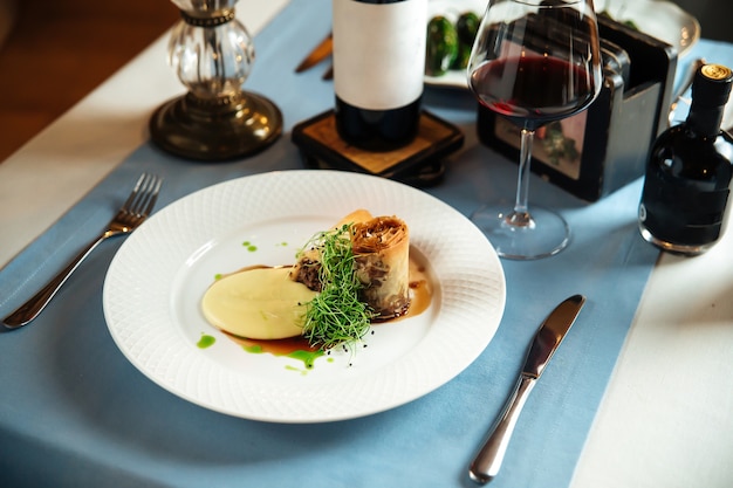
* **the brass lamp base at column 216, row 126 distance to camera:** 1160 millimetres.
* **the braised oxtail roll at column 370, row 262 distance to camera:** 924 millimetres.
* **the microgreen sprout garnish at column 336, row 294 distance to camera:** 927 millimetres.
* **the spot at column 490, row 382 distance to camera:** 906 millimetres.
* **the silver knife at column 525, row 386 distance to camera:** 892 millimetres.
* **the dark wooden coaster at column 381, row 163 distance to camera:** 1099 millimetres.
